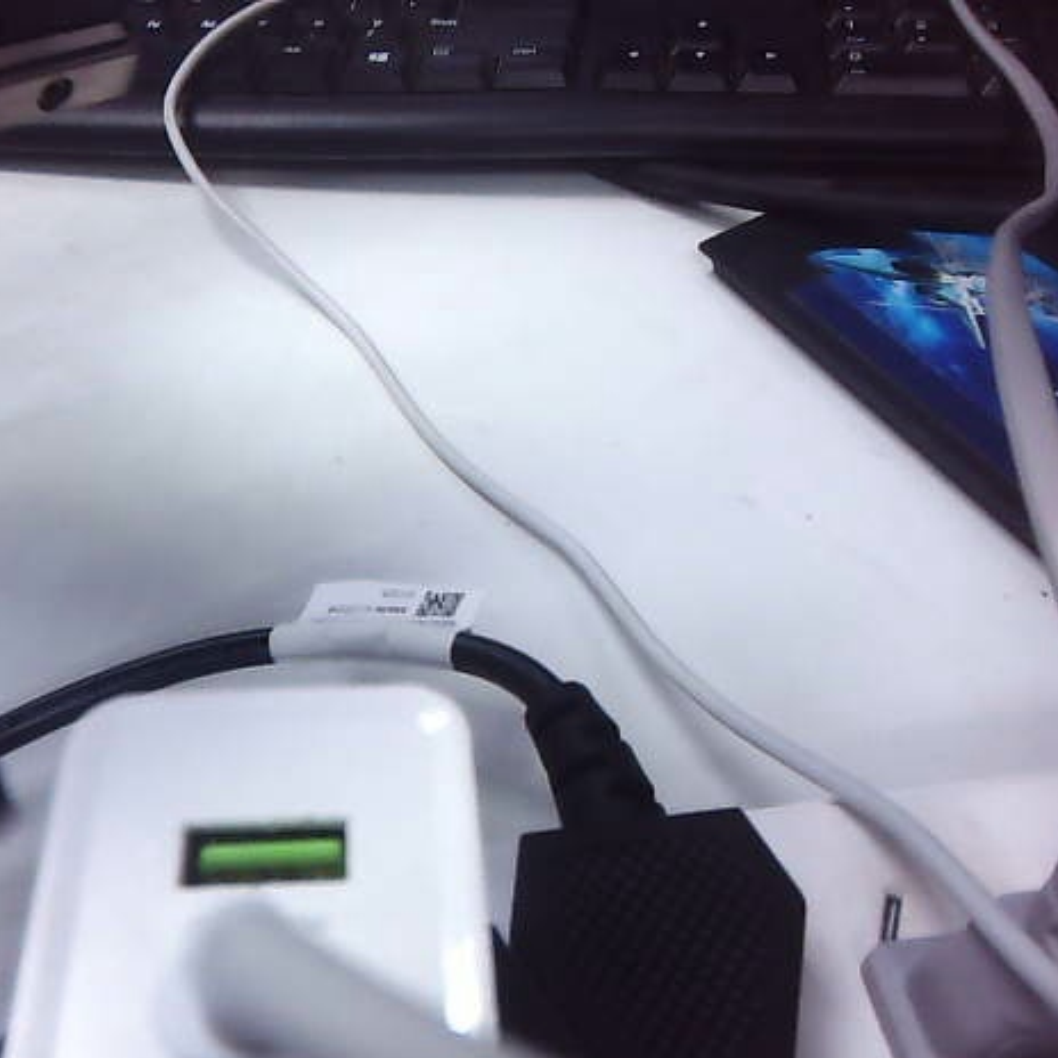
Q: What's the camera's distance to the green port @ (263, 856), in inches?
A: About 3.1 in
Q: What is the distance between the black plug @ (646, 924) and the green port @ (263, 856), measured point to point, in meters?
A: About 0.065 m
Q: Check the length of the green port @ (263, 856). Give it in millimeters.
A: About 12 mm
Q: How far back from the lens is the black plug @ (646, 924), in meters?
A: About 0.124 m
